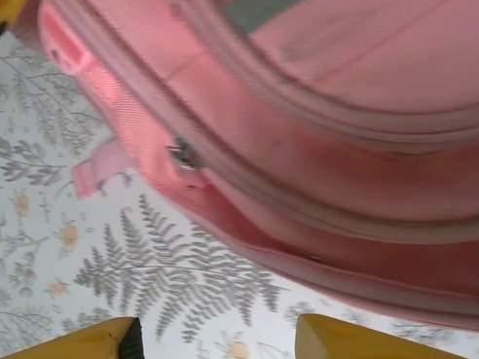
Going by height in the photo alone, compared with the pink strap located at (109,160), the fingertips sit lower.
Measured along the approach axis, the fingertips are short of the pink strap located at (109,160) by 19.9 cm.
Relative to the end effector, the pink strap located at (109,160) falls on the left.
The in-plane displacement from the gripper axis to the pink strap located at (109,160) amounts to 7.7 cm left and 3.0 cm down.
